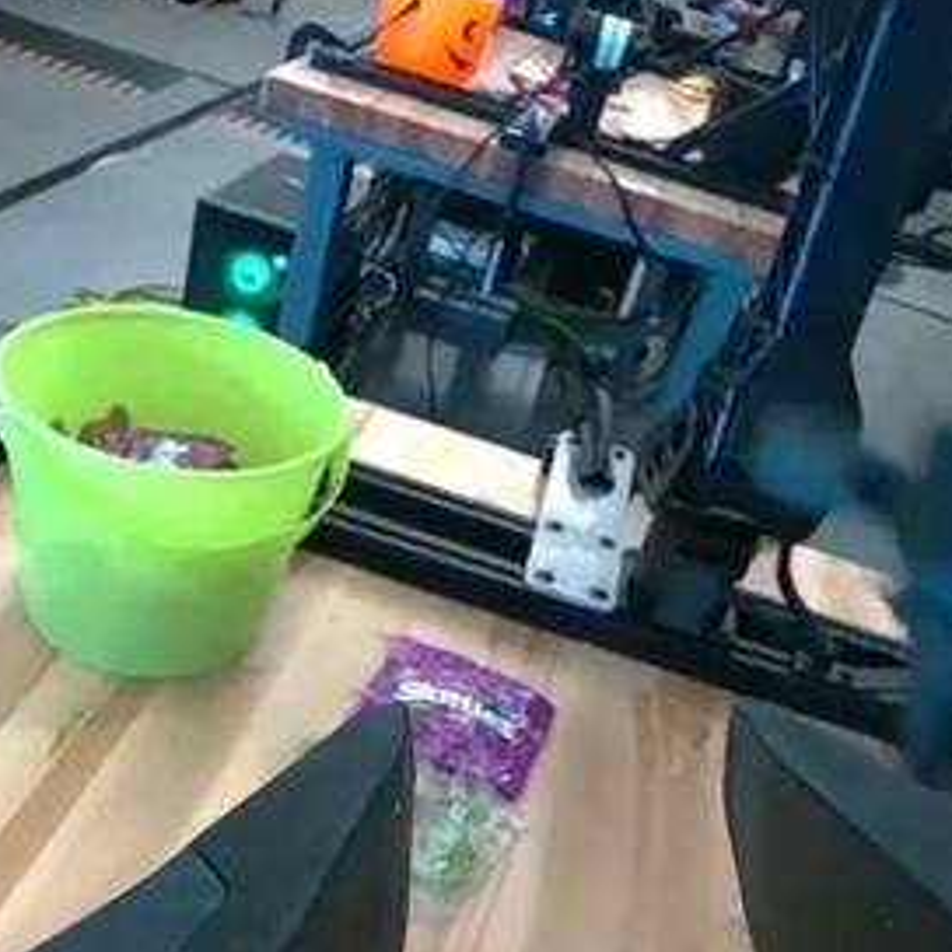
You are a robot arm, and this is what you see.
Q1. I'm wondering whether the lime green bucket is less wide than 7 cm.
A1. No

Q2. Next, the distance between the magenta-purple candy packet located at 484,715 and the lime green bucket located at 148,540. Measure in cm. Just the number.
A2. 17.8

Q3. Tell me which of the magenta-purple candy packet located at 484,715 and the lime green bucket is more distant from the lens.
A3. magenta-purple candy packet

